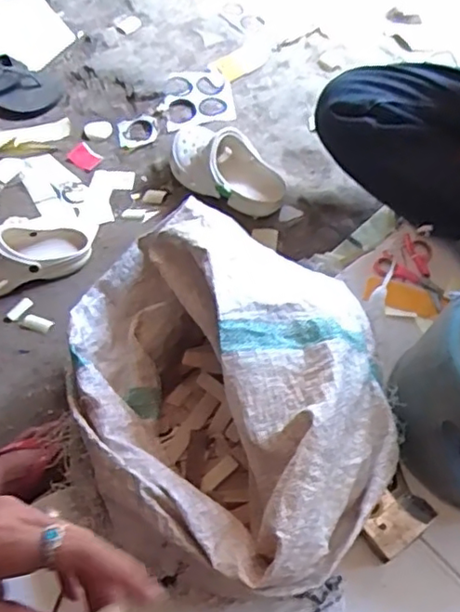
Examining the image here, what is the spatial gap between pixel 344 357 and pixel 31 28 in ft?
3.408

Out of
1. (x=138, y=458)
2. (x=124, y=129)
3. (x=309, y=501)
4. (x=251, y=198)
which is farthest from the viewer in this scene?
(x=124, y=129)

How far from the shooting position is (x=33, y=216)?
3.545 ft

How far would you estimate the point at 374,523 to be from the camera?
2.119 ft

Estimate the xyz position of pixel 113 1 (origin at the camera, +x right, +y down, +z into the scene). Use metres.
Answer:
(-0.248, -0.646, 1.335)

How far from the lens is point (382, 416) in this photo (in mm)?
664

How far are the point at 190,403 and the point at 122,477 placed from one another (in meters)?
0.169

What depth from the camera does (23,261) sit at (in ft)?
3.074

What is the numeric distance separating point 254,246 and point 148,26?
2.620 ft

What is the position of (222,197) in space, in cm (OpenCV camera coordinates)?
(-1.3, -18.0, 102.8)

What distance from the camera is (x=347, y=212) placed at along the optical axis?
1.061m

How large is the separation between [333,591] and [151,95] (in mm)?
944

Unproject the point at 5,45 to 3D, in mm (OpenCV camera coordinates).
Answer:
(-464, -536, 1274)

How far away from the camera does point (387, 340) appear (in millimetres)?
801

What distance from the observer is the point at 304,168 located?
1.108 metres

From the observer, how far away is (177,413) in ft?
2.372

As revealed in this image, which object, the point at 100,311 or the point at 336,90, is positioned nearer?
the point at 100,311

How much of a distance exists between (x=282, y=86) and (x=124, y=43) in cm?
32.8

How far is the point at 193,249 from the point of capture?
0.652m

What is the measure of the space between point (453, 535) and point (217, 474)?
0.268 m

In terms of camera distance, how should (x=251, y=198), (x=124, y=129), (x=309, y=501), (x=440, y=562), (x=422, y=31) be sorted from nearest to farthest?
(x=309, y=501)
(x=440, y=562)
(x=251, y=198)
(x=124, y=129)
(x=422, y=31)

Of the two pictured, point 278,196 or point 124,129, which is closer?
point 278,196

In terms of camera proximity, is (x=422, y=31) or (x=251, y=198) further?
(x=422, y=31)
